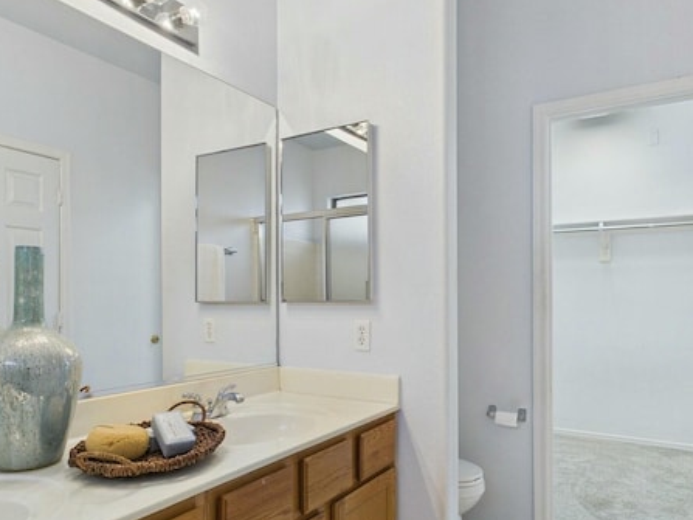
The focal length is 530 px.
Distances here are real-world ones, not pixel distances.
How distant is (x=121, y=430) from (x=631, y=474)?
3.55 m

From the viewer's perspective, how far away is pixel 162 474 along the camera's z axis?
1.14m

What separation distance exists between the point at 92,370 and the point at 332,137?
120 cm

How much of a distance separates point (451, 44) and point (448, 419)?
4.41 ft

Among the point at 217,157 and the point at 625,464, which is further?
the point at 625,464

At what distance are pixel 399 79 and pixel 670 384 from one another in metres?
3.57

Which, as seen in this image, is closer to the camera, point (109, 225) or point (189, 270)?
point (109, 225)

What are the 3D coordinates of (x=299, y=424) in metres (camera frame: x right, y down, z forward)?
(-0.15, 0.52, 1.67)

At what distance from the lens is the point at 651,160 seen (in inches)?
167

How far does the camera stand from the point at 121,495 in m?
1.02

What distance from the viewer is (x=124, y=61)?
168 cm

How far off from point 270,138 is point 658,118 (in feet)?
11.3

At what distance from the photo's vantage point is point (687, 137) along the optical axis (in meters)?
4.13

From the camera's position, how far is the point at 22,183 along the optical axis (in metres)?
1.39

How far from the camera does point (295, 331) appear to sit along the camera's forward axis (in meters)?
2.17

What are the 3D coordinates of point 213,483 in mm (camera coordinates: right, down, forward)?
(-288, 481, 1121)

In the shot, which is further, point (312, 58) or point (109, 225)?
point (312, 58)

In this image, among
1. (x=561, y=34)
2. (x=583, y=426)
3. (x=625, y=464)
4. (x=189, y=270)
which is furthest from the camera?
(x=583, y=426)

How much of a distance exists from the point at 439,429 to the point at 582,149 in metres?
3.50

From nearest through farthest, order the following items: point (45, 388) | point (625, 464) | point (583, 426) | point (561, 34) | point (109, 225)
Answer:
point (45, 388) < point (109, 225) < point (561, 34) < point (625, 464) < point (583, 426)

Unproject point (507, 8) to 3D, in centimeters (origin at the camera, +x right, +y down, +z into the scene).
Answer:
(83, -129, 275)

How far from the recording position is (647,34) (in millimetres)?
2406

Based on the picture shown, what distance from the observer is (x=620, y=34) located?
247 cm
